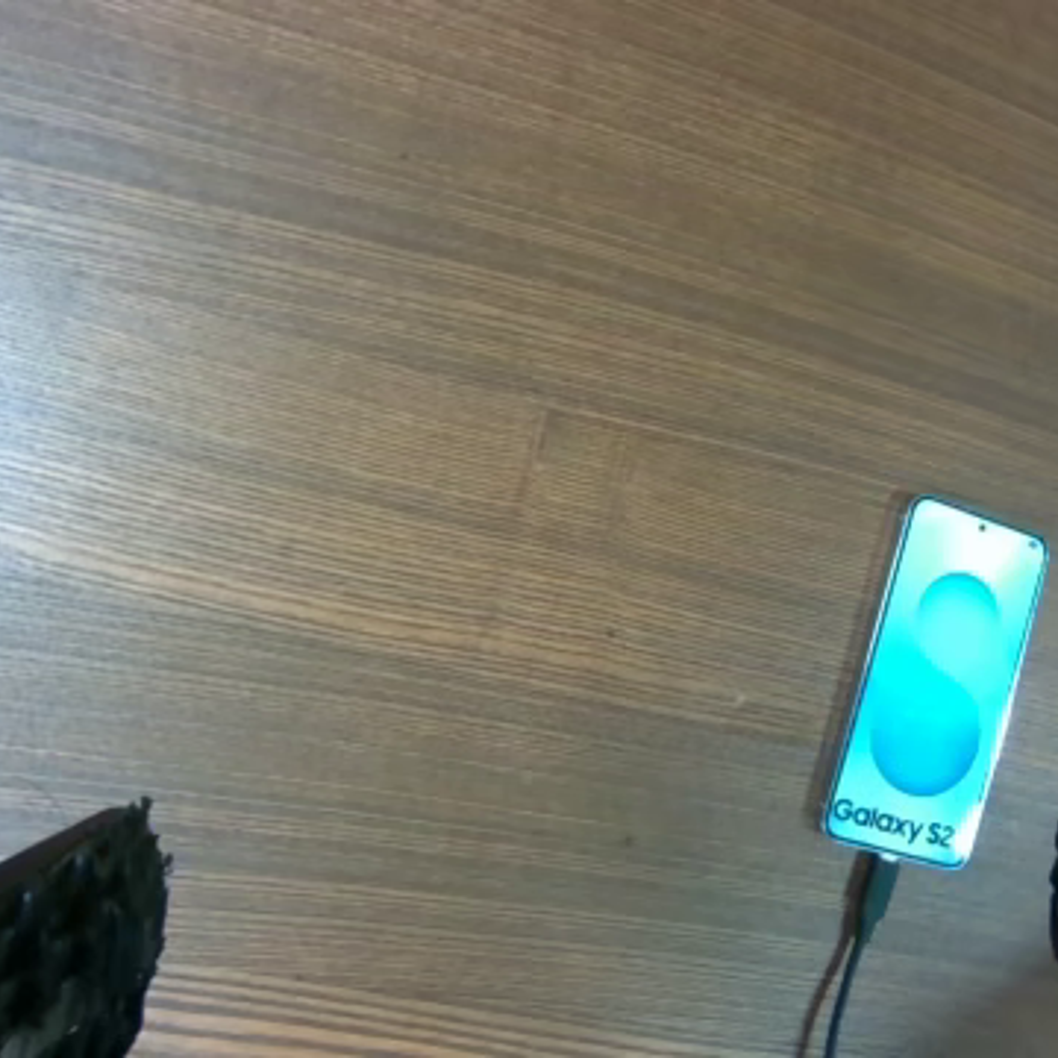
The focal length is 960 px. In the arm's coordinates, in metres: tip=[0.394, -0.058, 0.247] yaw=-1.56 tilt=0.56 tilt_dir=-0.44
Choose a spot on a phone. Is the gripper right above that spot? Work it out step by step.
Phone: pixel (930, 715)
Where the gripper would land: (436, 651)
Error right in the image ≈ 0.201 m
Error up in the image ≈ -0.029 m
Image right, in the arm's axes = (cos(yaw), sin(yaw)) = (cos(-1.56), sin(-1.56)) = (0.011, -1.000)
Image up, in the arm's axes = (-sin(yaw), cos(yaw)) = (1.000, 0.011)
Move = error right × image right + error up × image up = 0.201 × (0.011, -1.000) + (-0.029) × (1.000, 0.011) = (-0.027, -0.201) m
New position = tip + move = (0.394, -0.058) + (-0.027, -0.201) = (0.367, -0.259) m
Distance to move = √((-0.027)² + (-0.201)²) = 0.203 m
Lined up (within 0.02 m)? 0.203 ≥ 0.02, so no
